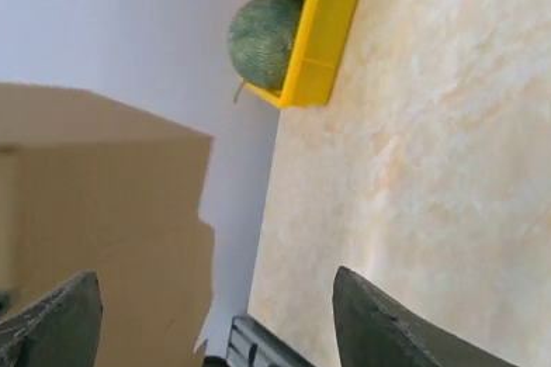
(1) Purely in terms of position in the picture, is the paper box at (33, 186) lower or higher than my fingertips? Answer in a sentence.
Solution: The paper box at (33, 186) is higher in the picture.
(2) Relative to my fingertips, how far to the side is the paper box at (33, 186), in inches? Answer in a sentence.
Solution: Measured left/right from the fingertips, the paper box at (33, 186) sits 2.4 inches left.
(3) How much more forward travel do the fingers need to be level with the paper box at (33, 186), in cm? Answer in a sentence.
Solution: The approach-axis offset between the TCP and the paper box at (33, 186) is 4.2 centimetres.
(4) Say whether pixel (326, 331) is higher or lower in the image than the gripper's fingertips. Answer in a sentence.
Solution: In the image, pixel (326, 331) appears lower than the gripper's fingertips.
